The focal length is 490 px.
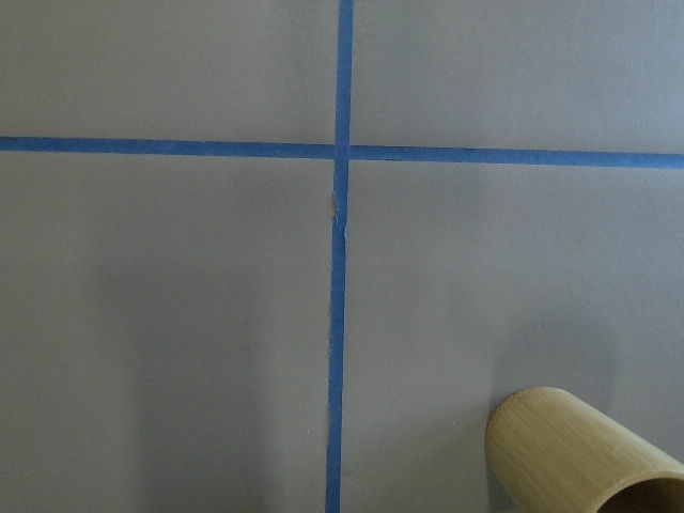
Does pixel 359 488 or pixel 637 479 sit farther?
pixel 359 488

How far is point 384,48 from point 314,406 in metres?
0.256

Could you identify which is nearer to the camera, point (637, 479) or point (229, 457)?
point (637, 479)

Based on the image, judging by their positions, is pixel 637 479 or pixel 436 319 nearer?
pixel 637 479

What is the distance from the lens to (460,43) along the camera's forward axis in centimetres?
34.7

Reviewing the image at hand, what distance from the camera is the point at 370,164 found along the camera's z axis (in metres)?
0.346

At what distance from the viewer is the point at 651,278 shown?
1.160ft

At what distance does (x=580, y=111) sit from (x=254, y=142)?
23.1cm

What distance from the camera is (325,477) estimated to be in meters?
0.348

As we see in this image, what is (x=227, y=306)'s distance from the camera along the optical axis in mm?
344

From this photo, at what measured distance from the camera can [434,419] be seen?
0.350 metres

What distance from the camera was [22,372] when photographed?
1.116 ft

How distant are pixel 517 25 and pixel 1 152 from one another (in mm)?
369

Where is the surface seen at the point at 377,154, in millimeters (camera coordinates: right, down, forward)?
(24, -70, 346)

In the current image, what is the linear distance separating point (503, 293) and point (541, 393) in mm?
72

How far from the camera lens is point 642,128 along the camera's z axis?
1.156 feet

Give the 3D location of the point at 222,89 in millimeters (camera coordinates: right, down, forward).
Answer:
(-83, -115, 342)

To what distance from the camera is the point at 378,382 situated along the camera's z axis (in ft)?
1.142

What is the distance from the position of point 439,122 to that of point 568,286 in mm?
148

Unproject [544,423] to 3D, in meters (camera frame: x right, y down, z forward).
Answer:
(0.121, 0.102, 0.297)

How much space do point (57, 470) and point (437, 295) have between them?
292mm
